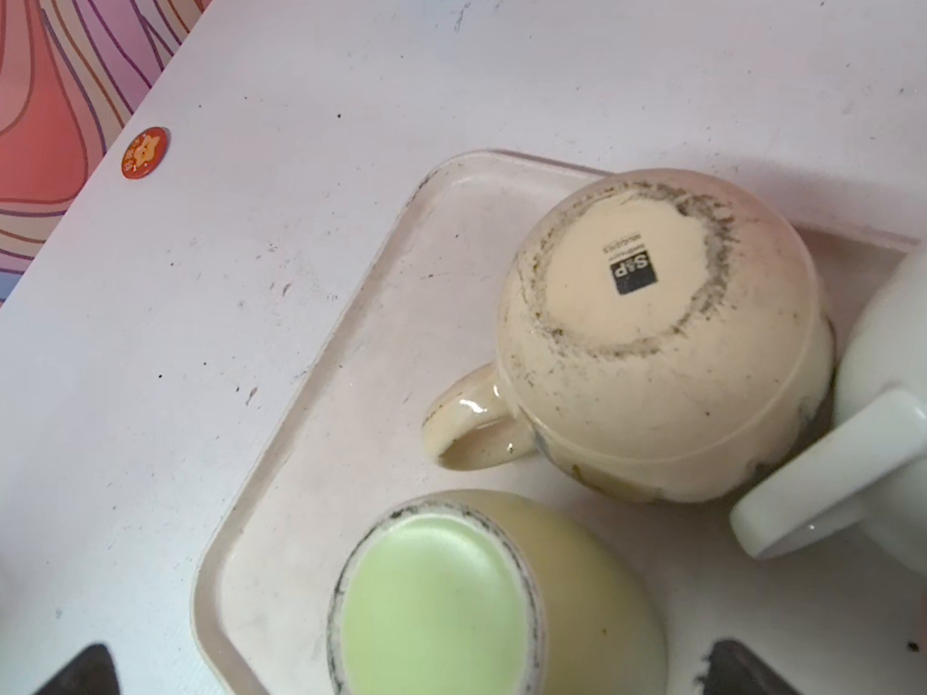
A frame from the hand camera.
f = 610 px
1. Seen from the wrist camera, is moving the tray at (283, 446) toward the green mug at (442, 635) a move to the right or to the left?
right
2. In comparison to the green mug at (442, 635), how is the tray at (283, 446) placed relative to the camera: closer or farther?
farther
